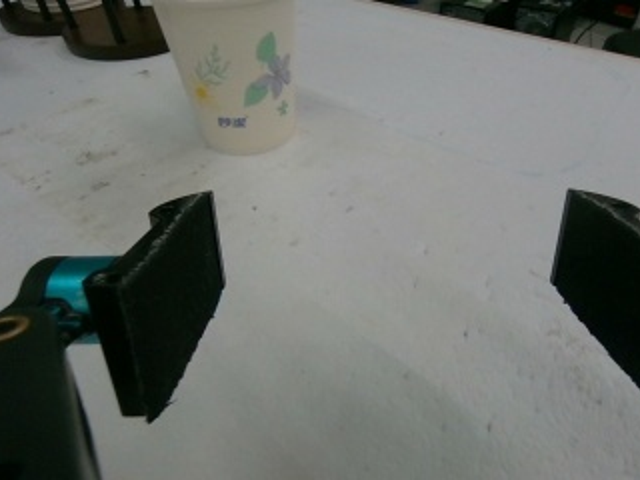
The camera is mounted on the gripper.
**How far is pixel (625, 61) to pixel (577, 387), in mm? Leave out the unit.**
304

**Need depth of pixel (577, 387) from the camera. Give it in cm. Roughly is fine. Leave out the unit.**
13

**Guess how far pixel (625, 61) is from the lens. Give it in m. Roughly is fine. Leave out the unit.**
0.32

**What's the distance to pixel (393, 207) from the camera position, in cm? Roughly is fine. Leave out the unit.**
20

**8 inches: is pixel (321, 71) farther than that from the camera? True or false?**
True.

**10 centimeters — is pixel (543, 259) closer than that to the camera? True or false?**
False.

